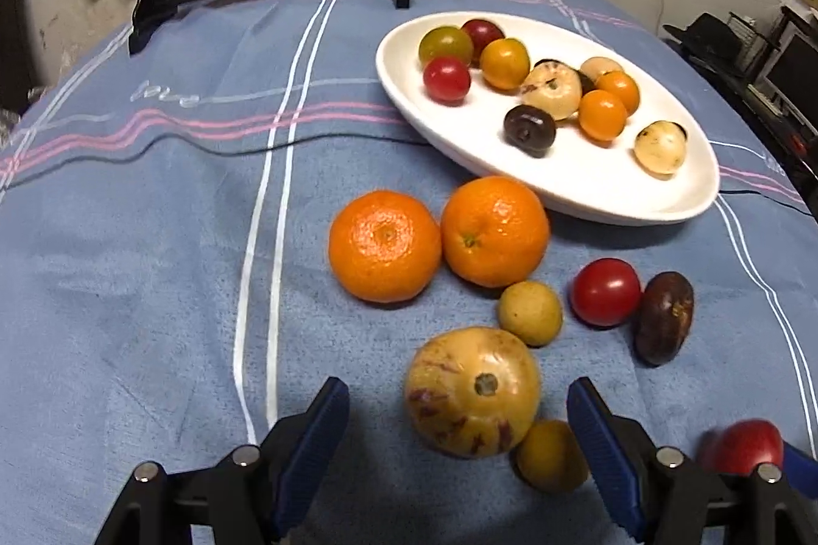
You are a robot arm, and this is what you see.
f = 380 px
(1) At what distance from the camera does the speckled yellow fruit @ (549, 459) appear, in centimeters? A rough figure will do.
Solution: Its depth is about 11 centimeters.
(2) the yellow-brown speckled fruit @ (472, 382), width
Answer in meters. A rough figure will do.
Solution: 0.04 meters or so.
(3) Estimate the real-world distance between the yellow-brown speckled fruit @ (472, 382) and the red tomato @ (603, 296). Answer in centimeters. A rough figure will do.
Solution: Looks like 7 centimeters.
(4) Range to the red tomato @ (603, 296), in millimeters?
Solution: The depth is 147 millimeters.
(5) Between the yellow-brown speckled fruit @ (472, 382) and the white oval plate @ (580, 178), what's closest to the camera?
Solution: It looks like the yellow-brown speckled fruit is nearer.
